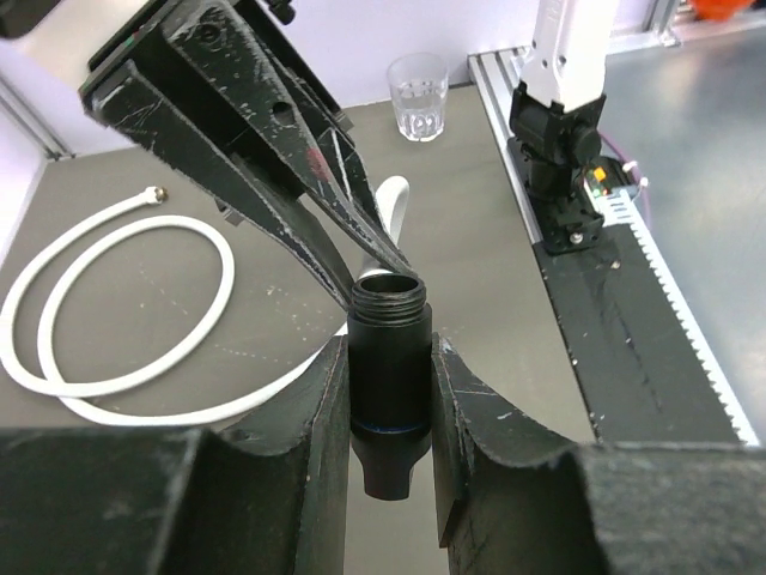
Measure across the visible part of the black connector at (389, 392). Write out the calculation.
Real size ≈ 6.7 cm
Opposite edges: (389, 272), (389, 500)
Size in pixels = 500 − 272 = 228 px
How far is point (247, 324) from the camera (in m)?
0.534
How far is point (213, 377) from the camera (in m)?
0.502
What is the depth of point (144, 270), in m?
0.597
